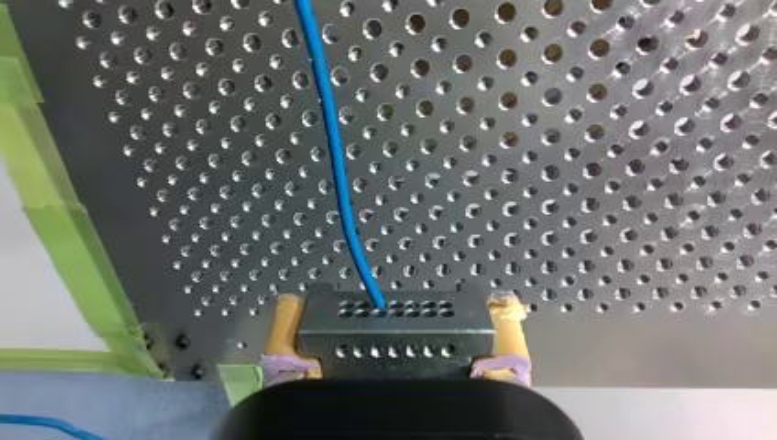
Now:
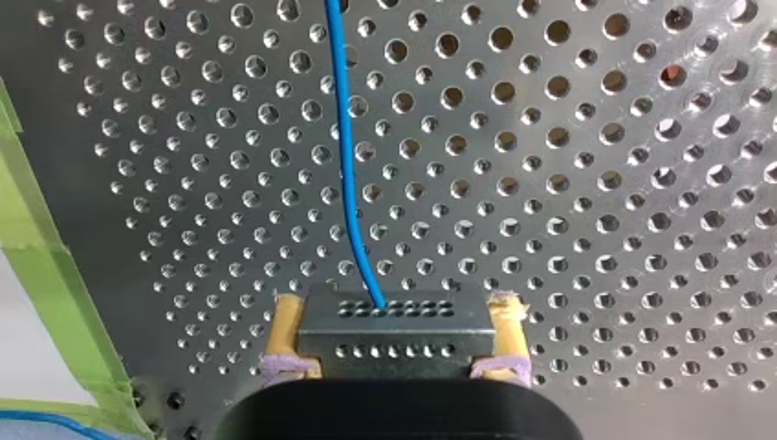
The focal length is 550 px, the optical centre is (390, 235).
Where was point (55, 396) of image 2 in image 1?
[70, 344]
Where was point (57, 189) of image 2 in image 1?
[75, 153]
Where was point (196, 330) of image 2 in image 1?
[201, 277]
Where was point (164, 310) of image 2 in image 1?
[171, 260]
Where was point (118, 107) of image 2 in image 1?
[131, 79]
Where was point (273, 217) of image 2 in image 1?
[269, 174]
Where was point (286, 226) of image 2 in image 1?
[280, 182]
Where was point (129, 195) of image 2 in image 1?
[140, 157]
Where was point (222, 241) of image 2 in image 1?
[224, 196]
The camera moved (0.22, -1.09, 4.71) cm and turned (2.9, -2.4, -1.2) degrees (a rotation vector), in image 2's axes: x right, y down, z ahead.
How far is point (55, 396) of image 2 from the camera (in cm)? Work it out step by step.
In image 1: (70, 344)
Lens distortion: small
Without the rotation = (70, 344) rotated by (-2.9, 2.4, 1.2) degrees = (94, 364)
Shift in x = 94 − 55 = 39 px
Pixels from centre = 94 − 390 = -296 px
Depth = (focal length × move right − pixels from centre × move ahead) ÷ shift = (550 × 0.22 − (-296) × 4.71) ÷ 39 = (121 − (-1394.16)) ÷ 39 = 1515.16 ÷ 39 = 38.9 cm
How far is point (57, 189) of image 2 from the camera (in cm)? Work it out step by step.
In image 1: (75, 153)
Lens distortion: small
Without the rotation = (75, 153) rotated by (-2.9, 2.4, 1.2) degrees = (108, 177)
Shift in x = 108 − 57 = 51 px
Pixels from centre = 108 − 390 = -282 px
Depth = (focal length × move right − pixels from centre × move ahead) ÷ shift = (550 × 0.22 − (-282) × 4.71) ÷ 51 = (121 − (-1328.22)) ÷ 51 = 1449.22 ÷ 51 = 28.4 cm
